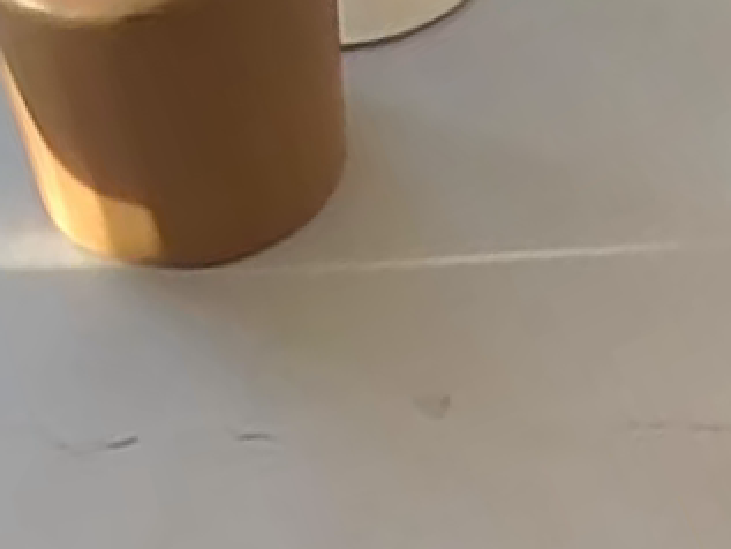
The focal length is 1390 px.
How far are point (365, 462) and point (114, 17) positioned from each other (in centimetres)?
54.4

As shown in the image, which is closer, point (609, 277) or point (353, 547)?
point (353, 547)

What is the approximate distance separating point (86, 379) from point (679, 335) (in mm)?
700

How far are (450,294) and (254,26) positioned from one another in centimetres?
38.9

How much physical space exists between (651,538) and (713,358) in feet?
1.229

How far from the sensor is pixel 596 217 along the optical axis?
1684 millimetres

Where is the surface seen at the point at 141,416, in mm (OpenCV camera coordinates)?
(-241, 153, 1492)

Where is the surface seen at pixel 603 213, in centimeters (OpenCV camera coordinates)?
(28.4, -7.4, 169.4)

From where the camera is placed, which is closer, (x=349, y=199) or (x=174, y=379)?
(x=174, y=379)

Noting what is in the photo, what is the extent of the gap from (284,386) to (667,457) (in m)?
0.404

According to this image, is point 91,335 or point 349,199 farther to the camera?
point 349,199

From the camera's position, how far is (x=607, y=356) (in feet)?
5.280

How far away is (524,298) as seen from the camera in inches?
62.74

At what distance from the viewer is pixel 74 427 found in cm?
149.1

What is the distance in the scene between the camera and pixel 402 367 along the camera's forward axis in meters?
1.539

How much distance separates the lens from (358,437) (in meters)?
1.516

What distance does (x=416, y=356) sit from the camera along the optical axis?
1.545 m

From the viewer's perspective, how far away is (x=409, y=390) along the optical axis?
153.0 cm

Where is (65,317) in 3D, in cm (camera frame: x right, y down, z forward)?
(-33.5, 4.8, 153.3)

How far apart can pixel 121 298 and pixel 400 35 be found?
24.34 inches

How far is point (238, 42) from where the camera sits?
1.620 meters
